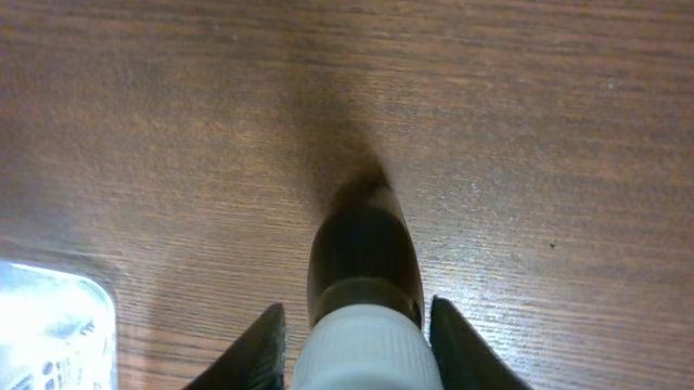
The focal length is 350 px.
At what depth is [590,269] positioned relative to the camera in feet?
0.560

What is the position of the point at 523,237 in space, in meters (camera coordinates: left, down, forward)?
(-0.087, 0.021, 0.169)

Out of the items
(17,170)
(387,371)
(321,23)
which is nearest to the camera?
(387,371)

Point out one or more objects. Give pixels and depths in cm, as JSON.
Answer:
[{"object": "white cap", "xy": [368, 352], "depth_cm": 6.4}]

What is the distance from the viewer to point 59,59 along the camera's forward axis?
161 mm

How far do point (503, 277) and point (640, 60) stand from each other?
11.4 cm

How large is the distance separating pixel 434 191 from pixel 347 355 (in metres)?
0.115

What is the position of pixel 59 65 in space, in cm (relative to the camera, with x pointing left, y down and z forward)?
(13.2, -6.0, 16.2)

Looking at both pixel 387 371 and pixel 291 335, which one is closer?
pixel 387 371

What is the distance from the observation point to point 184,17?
6.12 inches

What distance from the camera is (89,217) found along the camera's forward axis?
0.582 ft

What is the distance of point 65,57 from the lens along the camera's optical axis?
161 mm

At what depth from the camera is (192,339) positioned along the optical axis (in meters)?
0.191

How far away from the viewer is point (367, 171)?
6.53 inches

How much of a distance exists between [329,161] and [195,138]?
0.212ft

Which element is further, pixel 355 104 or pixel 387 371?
pixel 355 104

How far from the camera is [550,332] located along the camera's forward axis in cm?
17.9

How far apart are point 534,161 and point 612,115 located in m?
0.039
